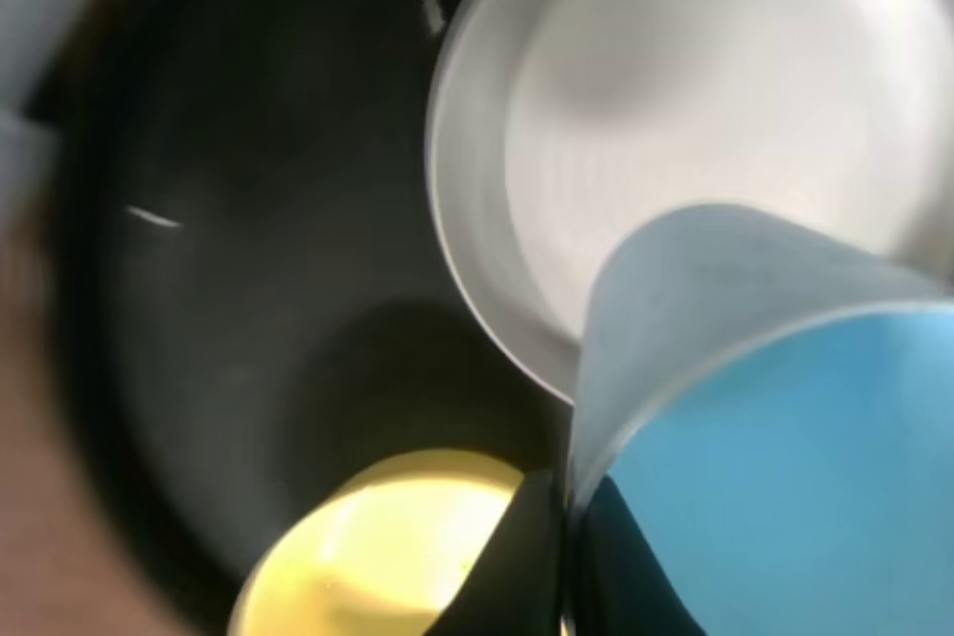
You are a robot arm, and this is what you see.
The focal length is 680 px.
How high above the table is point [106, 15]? 2.4 cm
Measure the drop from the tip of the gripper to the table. 15.9 cm
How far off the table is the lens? 24.7 cm
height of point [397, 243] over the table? 0.0 cm
